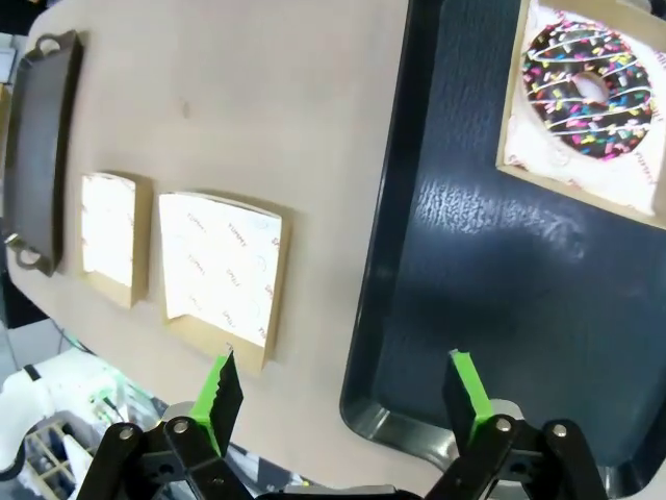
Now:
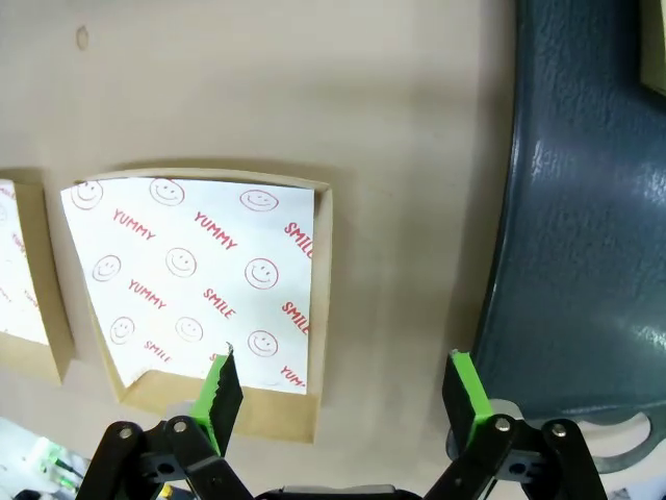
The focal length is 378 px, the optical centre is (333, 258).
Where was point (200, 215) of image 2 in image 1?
[230, 224]
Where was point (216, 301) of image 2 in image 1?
[232, 276]
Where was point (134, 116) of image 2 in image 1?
[208, 164]
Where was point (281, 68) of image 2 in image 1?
[281, 151]
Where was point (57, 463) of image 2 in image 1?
[105, 399]
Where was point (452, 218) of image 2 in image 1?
[362, 250]
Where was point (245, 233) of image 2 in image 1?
[251, 239]
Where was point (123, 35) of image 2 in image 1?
[207, 116]
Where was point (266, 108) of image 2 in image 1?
[271, 173]
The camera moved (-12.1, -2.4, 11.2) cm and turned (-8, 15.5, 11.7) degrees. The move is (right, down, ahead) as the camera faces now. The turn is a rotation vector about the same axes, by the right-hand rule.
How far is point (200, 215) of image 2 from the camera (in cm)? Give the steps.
Same point in image 1: (230, 224)
Lens distortion: too large to triangulate
Depth ≈ 17.4 cm
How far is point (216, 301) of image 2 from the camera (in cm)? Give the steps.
Same point in image 1: (232, 276)
Lens distortion: small
With the camera's turn undone = (232, 276) rotated by (8, -15.5, -11.7) degrees = (113, 256)
Parallax in x = 113 - 216 = -103 px
Pixels from centre = 113 - 333 = -220 px
Depth = (focal length × move right - pixels from centre × move ahead) / parallax = (378 × (-12.1) - (-220) × 11.2) / (-103) = (-4573.8 - (-2464)) / (-103) = -2109.8 / (-103) = 20.5 cm
